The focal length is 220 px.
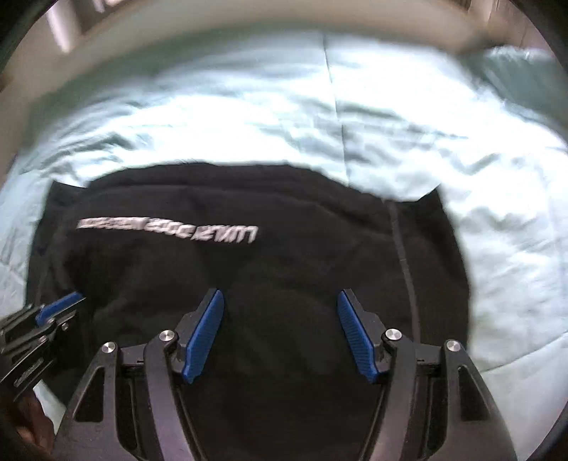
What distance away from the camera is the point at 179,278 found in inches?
4.64

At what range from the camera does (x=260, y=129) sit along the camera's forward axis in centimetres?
23.9

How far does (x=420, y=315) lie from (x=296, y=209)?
11.1 centimetres

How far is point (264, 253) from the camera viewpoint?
0.131 meters

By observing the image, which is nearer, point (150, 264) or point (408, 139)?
point (150, 264)

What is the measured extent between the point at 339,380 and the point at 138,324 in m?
0.124

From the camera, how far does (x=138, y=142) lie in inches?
9.56

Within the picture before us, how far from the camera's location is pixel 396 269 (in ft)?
0.447

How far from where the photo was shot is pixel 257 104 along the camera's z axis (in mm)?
249

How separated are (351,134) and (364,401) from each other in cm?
26.4

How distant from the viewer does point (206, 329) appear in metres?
0.084

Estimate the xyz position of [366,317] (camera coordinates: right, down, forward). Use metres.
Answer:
(0.035, 0.036, 0.087)

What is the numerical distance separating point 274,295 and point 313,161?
160 mm

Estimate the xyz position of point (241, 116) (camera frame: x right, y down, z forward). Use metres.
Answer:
(-0.058, -0.153, 0.245)

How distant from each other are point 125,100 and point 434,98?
0.566 m

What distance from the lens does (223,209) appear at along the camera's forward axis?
5.47 inches

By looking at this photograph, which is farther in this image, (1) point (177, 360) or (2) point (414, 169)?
(2) point (414, 169)

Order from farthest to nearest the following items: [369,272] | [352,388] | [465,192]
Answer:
[465,192] → [369,272] → [352,388]

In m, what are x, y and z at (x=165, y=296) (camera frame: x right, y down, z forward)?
(-0.073, 0.036, 0.113)

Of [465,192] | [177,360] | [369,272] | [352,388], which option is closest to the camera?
[177,360]

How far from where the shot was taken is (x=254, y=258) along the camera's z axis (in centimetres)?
12.9

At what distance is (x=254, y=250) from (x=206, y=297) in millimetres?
43
